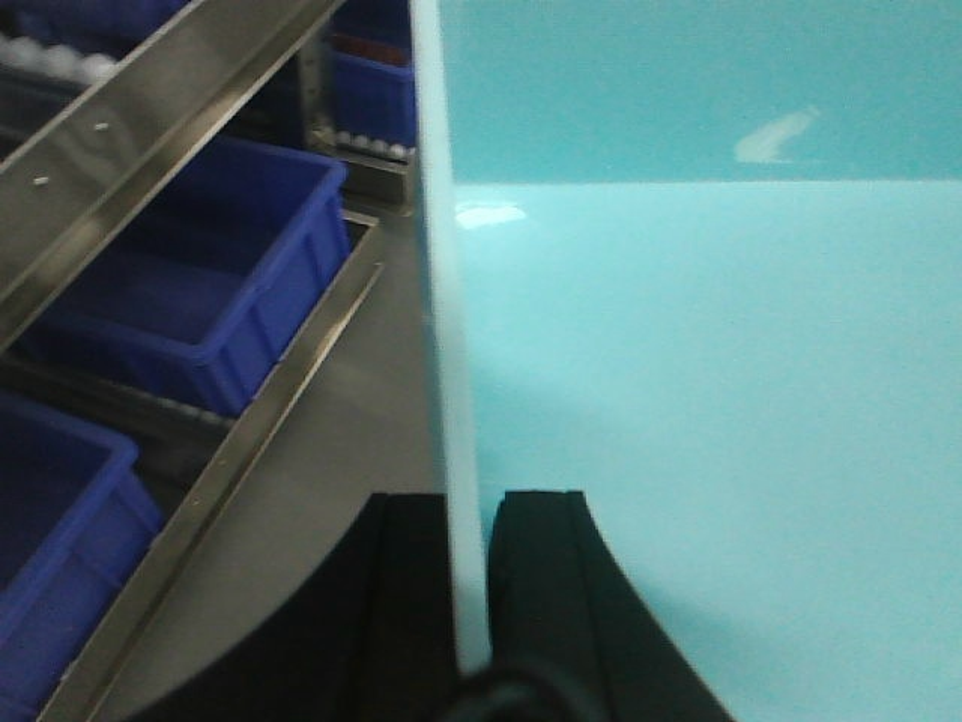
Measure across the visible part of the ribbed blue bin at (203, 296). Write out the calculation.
Actual size ≈ 40.7 cm
Endpoints: (122, 383), (333, 161)
Size in pixels = √((333 - 122)² + (383 - 161)²) = 306 px
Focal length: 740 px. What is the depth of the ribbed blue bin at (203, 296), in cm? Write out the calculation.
Depth = focal length × actual size / size in pixels = 740 × 40.7 / 306 = 98.4 cm
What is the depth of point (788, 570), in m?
0.186
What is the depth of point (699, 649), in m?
0.172
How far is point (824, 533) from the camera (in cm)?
19.1
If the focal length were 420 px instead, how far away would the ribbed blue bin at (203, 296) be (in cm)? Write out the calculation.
Depth = focal length × actual size / size in pixels = 420 × 40.7 / 306 = 55.9 cm
